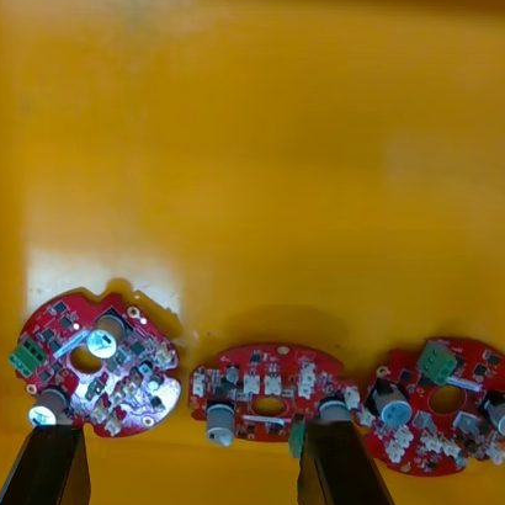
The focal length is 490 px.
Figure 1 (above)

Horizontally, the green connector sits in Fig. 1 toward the right.
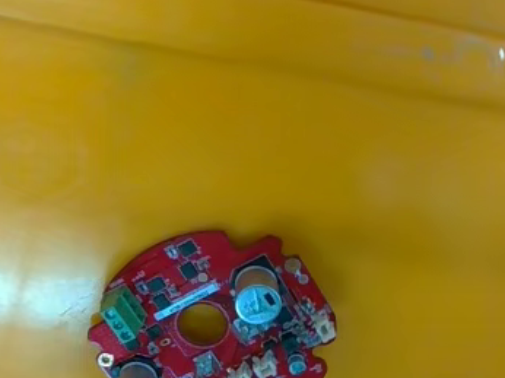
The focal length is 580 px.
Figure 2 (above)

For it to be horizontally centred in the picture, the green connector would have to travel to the right.
